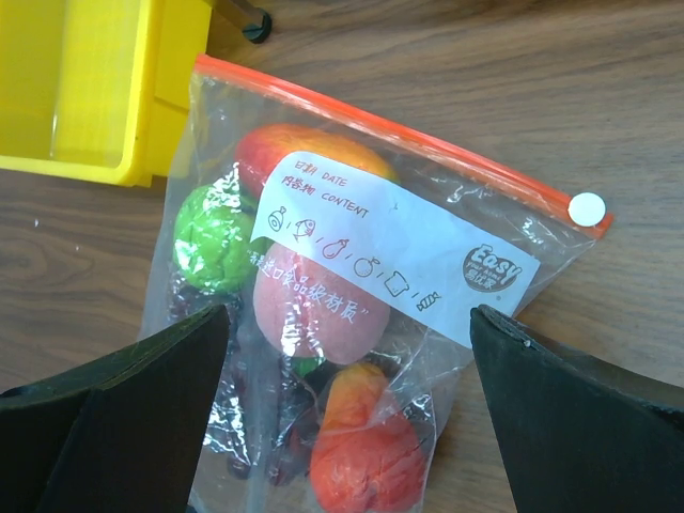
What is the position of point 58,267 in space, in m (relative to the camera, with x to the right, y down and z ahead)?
(-0.309, 0.005, 0.439)

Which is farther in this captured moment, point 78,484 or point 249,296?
point 249,296

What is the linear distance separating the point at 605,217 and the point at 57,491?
0.220 metres

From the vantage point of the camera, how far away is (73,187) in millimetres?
428

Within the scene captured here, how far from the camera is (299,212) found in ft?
0.665

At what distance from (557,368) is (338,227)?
0.125m

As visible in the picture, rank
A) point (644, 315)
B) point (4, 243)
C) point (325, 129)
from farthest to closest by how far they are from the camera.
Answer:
1. point (4, 243)
2. point (325, 129)
3. point (644, 315)

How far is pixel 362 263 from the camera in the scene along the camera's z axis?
0.196 metres

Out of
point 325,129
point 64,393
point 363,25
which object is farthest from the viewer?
point 363,25

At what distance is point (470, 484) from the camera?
9.05 inches

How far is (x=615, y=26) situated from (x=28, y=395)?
26.0cm

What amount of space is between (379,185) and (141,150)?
18.0 cm

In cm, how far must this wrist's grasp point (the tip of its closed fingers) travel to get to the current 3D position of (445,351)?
7.0

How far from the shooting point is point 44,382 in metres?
0.078

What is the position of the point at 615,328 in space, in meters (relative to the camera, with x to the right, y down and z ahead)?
(0.126, 0.031, 0.198)

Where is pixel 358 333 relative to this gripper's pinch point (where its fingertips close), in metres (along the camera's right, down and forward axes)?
(0.005, 0.017, 0.056)

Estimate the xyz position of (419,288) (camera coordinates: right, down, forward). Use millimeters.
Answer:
(32, 11, 195)

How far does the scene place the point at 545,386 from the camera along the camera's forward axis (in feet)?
0.303

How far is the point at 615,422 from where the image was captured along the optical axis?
6.8 cm

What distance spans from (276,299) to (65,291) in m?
0.340

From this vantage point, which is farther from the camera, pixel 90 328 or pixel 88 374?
pixel 90 328

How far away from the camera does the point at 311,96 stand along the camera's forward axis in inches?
9.32

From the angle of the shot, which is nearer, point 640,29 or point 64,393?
point 64,393

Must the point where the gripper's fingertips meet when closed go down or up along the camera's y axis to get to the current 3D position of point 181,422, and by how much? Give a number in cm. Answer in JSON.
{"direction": "down", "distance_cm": 2.4}

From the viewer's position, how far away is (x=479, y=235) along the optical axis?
19.5 cm

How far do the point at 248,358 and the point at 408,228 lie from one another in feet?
0.396

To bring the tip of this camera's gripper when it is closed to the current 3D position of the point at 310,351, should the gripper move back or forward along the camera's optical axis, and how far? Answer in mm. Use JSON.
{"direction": "forward", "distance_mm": 62}
